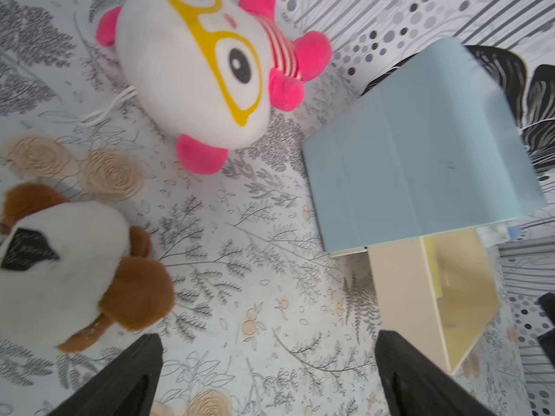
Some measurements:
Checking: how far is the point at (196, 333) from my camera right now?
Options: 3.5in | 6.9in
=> 6.9in
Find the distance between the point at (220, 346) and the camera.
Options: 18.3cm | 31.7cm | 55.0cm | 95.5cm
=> 18.3cm
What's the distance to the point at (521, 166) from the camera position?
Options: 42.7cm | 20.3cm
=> 20.3cm
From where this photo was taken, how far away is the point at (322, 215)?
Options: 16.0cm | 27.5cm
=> 27.5cm
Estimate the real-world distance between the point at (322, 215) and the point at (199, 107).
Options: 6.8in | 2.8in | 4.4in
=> 6.8in
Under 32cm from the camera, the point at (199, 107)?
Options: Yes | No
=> Yes
